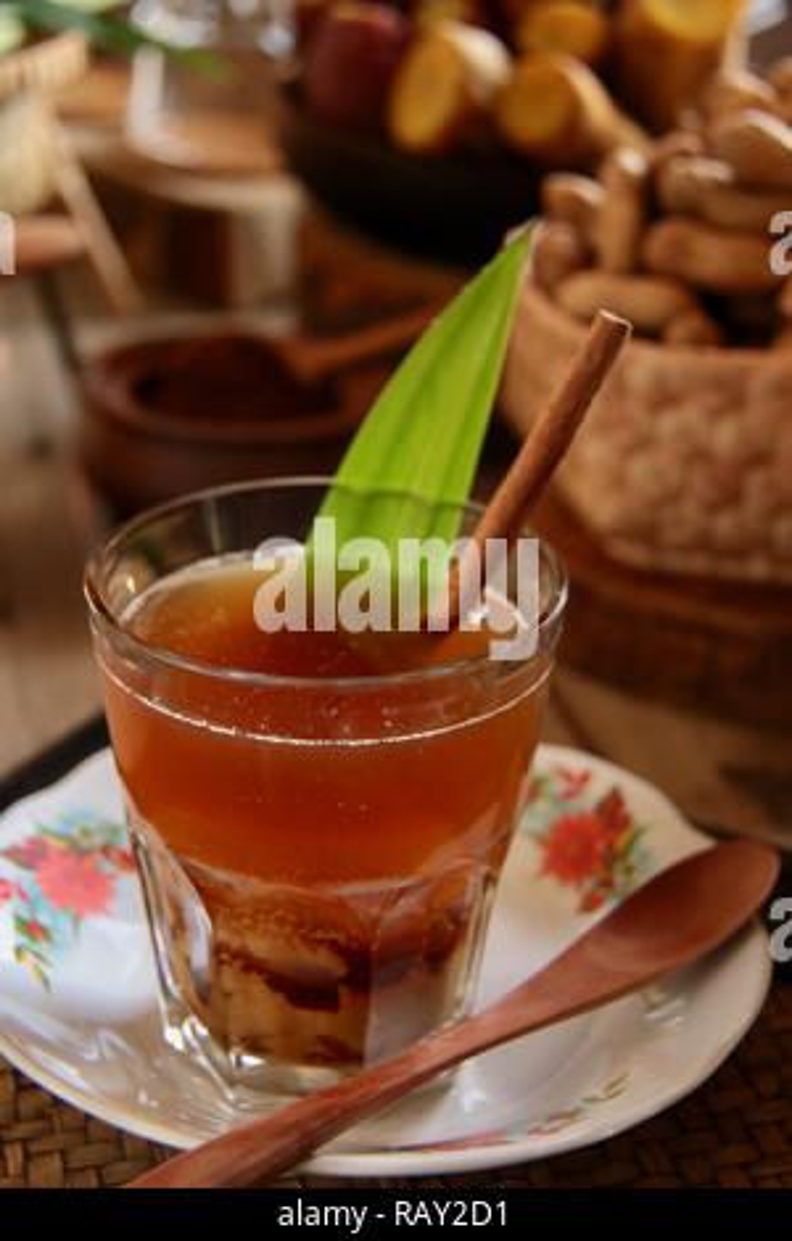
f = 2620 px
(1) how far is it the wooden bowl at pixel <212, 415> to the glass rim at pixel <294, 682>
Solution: Roughly 28.2 centimetres
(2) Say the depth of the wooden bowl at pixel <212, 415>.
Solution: Roughly 69.6 centimetres
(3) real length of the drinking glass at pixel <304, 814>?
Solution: Roughly 10.2 centimetres
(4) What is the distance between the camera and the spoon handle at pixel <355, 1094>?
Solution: Roughly 42.5 centimetres
